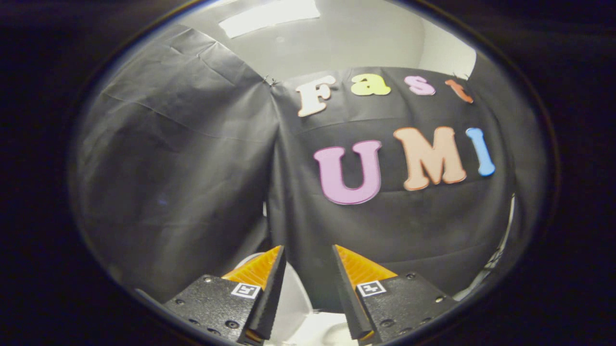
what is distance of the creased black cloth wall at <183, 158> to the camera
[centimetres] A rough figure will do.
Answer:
About 36 centimetres
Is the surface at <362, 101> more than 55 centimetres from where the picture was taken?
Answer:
Yes
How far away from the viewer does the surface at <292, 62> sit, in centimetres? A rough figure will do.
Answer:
About 110 centimetres
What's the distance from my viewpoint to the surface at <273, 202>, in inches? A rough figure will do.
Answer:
About 26 inches
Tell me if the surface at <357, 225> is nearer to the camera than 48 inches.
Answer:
Yes
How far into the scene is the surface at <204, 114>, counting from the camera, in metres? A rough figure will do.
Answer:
About 0.47 metres
